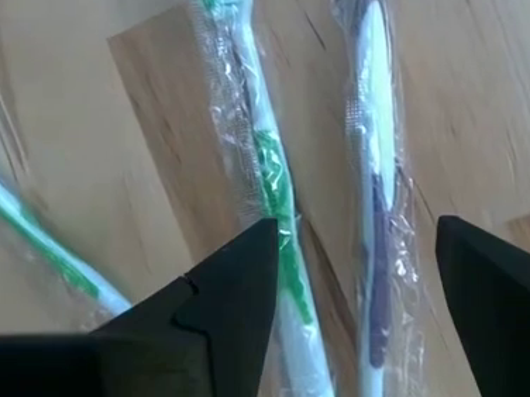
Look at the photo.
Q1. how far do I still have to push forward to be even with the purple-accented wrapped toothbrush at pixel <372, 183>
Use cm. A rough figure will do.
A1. 3 centimetres.

